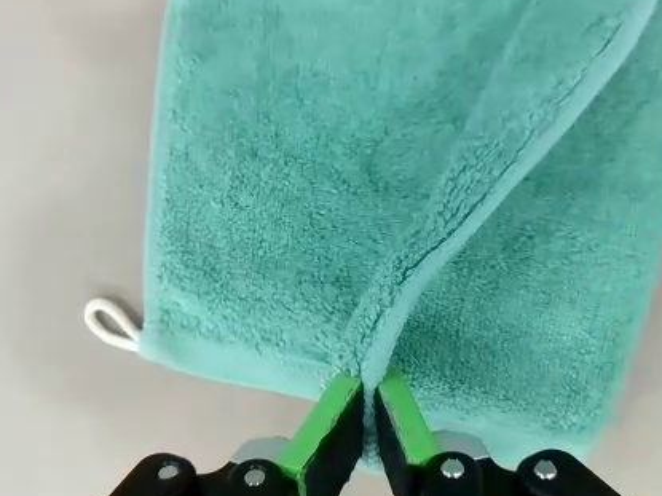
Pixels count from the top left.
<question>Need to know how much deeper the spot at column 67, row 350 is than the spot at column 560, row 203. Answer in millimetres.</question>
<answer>about 66 mm</answer>
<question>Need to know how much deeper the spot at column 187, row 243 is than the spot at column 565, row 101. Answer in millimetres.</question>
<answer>about 56 mm</answer>
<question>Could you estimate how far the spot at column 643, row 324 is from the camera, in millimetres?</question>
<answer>about 206 mm</answer>
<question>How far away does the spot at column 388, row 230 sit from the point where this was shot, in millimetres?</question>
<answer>about 218 mm</answer>
